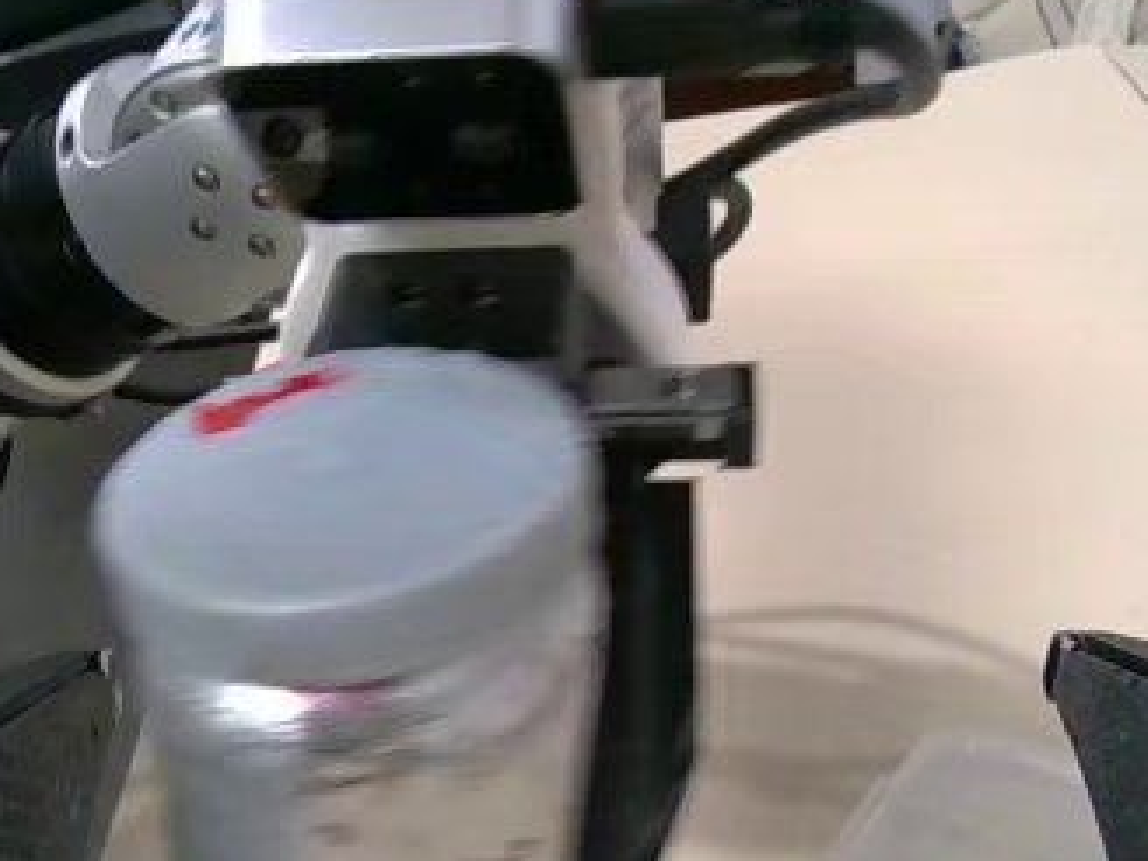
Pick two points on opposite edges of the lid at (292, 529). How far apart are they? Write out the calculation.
True size ≈ 4.3 cm
Edge pixels: (103, 567), (594, 469)
Size in pixels = √((594 − 103)² + (567 − 469)²) = 501 px
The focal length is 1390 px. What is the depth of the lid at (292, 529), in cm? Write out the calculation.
Distance from the camera = focal length × true size / size in pixels = 1390 × 4.3 / 501 = 11.9 cm
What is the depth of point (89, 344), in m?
0.308
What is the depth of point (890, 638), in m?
0.364
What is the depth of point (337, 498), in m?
0.119
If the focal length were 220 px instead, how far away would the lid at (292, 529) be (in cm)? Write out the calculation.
Distance from the camera = focal length × true size / size in pixels = 220 × 4.3 / 501 = 1.9 cm
